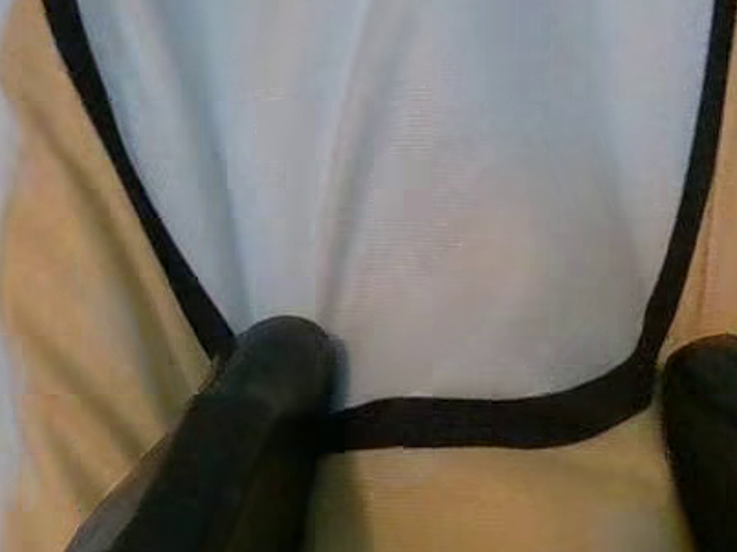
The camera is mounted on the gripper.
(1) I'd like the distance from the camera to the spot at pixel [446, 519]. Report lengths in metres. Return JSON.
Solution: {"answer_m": 0.087}
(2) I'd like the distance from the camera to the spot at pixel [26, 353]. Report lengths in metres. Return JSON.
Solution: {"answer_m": 0.109}
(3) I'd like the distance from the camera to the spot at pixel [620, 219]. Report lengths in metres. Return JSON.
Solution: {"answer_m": 0.099}
